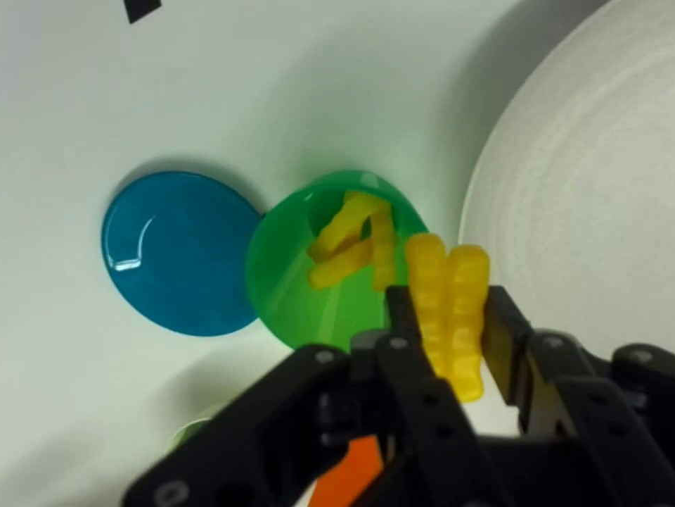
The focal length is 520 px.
Is the blue round lid located at (180, 253) at a shallower depth than the large beige plate located at (641, 196)? Format: JSON Answer: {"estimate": false}
closer to camera: the green cup located at (289, 281) or the orange cup located at (353, 472)? Format: JSON Answer: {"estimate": "green cup"}
which of point (399, 224) and point (171, 479) does the camera see from farther away
Format: JSON Answer: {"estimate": "point (399, 224)"}
Depth to point (385, 84), please. Use m. Format: JSON Answer: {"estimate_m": 0.250}
Measure how far the large beige plate located at (641, 196) and point (20, 356) are from each other. Use m. Format: JSON Answer: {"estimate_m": 0.378}
